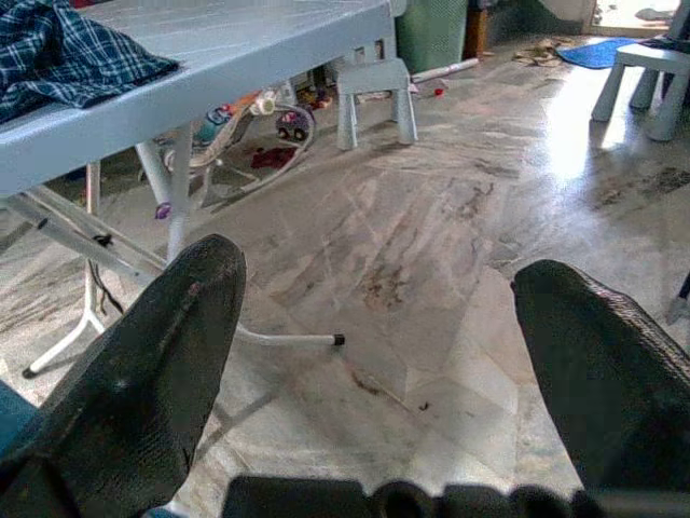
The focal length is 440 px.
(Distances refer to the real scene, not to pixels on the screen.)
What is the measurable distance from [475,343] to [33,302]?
128.8 centimetres

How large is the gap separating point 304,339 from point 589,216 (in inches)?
37.61

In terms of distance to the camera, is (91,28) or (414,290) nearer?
(91,28)

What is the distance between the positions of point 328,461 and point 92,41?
0.781 meters

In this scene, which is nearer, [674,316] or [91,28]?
[91,28]

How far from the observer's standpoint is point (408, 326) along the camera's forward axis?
1085 millimetres

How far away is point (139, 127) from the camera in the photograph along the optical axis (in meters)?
0.426

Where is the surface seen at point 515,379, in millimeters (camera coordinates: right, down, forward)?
(369, 270, 952)

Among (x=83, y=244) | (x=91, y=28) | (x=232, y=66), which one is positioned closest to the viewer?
(x=91, y=28)

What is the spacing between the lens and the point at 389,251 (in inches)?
51.30

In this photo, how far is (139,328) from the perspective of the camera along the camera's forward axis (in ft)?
0.212

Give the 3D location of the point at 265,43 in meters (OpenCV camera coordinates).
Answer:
(-0.091, -0.239, 0.497)

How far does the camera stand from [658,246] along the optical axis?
1219 mm

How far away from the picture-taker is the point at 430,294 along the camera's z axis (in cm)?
116.0

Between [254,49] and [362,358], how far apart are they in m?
0.729

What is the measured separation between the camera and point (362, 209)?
4.836 ft

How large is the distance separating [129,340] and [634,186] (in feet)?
5.619

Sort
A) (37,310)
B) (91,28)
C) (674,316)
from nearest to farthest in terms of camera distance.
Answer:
(91,28) < (674,316) < (37,310)

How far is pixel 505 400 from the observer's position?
91.8 centimetres

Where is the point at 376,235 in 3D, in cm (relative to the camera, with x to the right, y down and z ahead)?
(9.6, -5.9, 136.7)

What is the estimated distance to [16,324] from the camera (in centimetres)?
126.9

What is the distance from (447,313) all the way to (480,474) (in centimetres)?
38.8

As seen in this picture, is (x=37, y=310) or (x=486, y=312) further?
(x=37, y=310)
